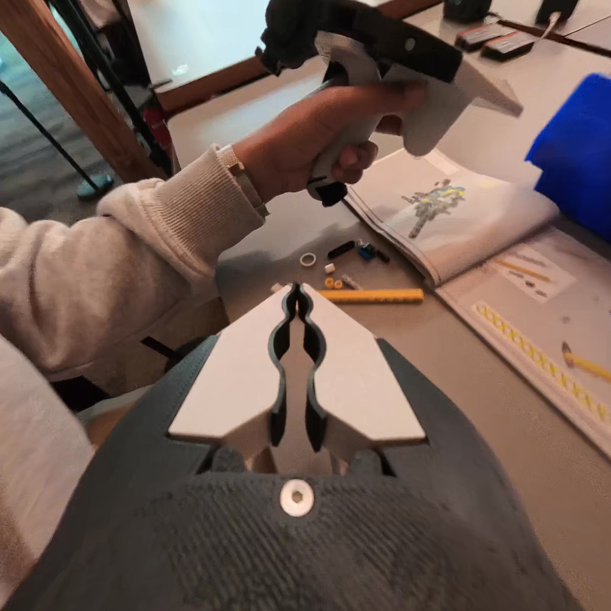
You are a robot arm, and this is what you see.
Which is nearer to us in this shot, pixel (x=529, y=114) or pixel (x=24, y=369)?
=> pixel (x=24, y=369)
Now determine: pixel (x=415, y=197) or pixel (x=356, y=97), which is farther from the camera?
=> pixel (x=415, y=197)
Estimate the distance from the camera to pixel (x=126, y=8).
=> around 1064 mm
Relative to pixel (x=114, y=447), how far back does pixel (x=219, y=112) sit?
=> around 436 mm
Measure pixel (x=219, y=112) to pixel (x=415, y=197), straight line.
=> around 411 mm
